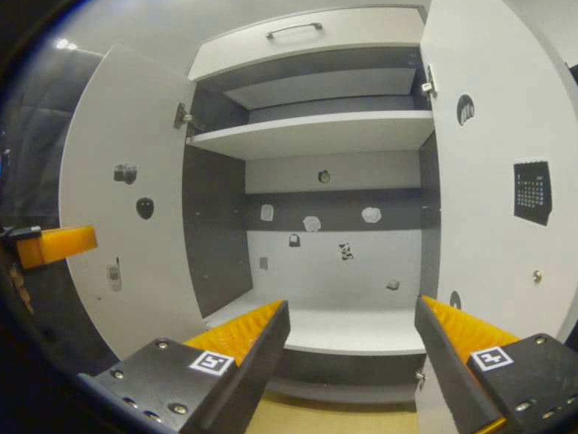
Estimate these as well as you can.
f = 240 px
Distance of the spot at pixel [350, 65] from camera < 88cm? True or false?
True
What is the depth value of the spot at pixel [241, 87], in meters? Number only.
0.491
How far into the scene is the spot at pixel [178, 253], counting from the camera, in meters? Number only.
0.469
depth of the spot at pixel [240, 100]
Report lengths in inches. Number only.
22.5
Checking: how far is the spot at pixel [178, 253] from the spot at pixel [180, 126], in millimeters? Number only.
297
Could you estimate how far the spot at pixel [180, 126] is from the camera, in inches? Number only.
17.2
